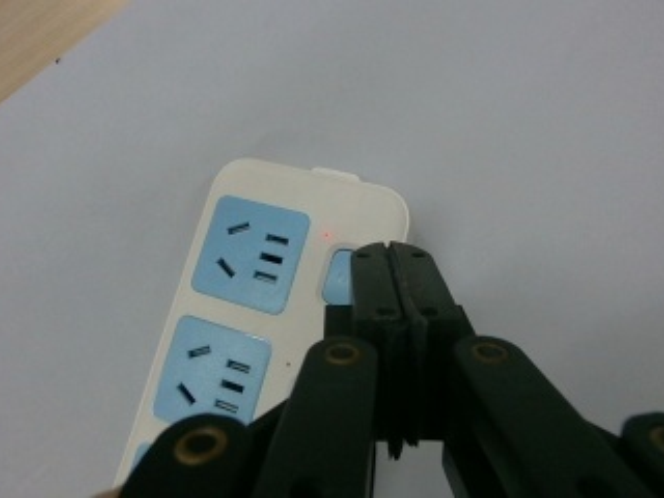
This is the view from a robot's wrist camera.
Prompt: Next, the distance between the spot at pixel column 333, row 287 and the tiny red light at column 322, row 233. In metres, please. Number only.
Response: 0.018

Prompt: At which pixel can you see any end socket, and how far away, in metres?
Response: column 247, row 254, 0.149 metres

Prompt: Find a cream power strip. Give the pixel, then the depth in metres.
Response: column 254, row 312, 0.145 metres

Prompt: Give a pixel on a small blue switch, and its distance along the optical axis in metres.
Response: column 335, row 277, 0.141 metres

Prompt: Need to know how much deeper the spot at pixel column 563, row 77 is than the spot at pixel column 389, row 409. In metres, please. Number only.
Response: 0.089

Prompt: what depth is the spot at pixel column 625, row 104 at
In metres, please. Number only.
Response: 0.161

